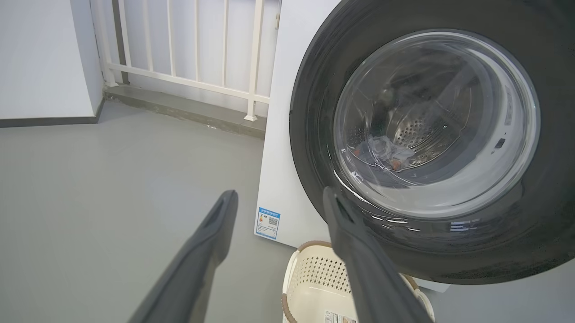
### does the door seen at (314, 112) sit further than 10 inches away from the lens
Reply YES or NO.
YES

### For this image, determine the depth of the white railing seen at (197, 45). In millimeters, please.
roughly 1079 millimeters

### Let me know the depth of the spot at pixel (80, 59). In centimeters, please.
roughly 91.2 centimeters

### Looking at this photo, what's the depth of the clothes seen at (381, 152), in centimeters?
roughly 49.4 centimeters

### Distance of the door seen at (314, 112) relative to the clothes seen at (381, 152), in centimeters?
roughly 18.8 centimeters

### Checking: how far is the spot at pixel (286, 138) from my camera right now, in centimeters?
roughly 47.9 centimeters

